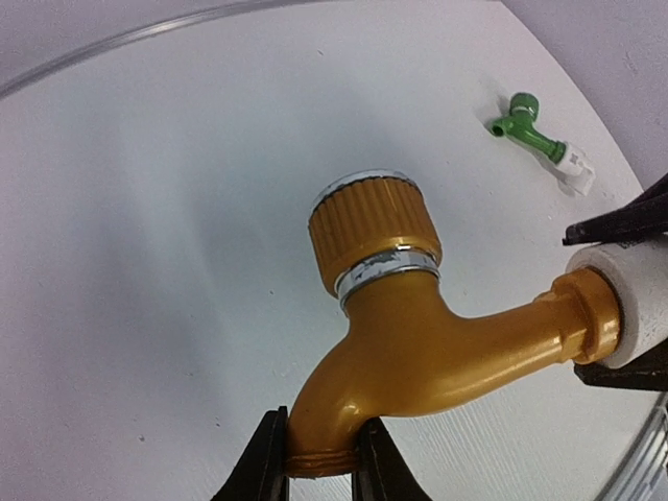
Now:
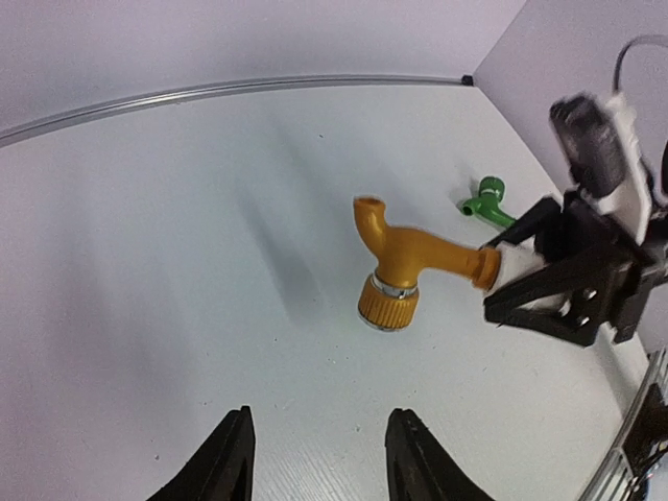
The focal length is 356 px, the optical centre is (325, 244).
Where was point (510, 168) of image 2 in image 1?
[544, 86]
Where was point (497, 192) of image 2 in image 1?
[530, 110]
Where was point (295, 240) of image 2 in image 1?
[296, 171]
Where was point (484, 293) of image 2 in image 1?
moved
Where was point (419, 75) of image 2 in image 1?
out of view
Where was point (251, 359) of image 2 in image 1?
[246, 315]
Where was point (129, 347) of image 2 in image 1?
[111, 311]
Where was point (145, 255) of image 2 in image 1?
[124, 205]
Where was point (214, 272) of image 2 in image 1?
[201, 217]
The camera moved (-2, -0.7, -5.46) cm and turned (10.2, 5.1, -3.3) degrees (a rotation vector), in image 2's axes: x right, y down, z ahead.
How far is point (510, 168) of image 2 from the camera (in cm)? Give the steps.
In image 1: (544, 86)
Lens distortion: too large to triangulate
Estimated depth ≈ 57.0 cm
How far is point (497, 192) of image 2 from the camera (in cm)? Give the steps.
In image 1: (530, 110)
Lens distortion: too large to triangulate
Estimated depth ≈ 46.5 cm
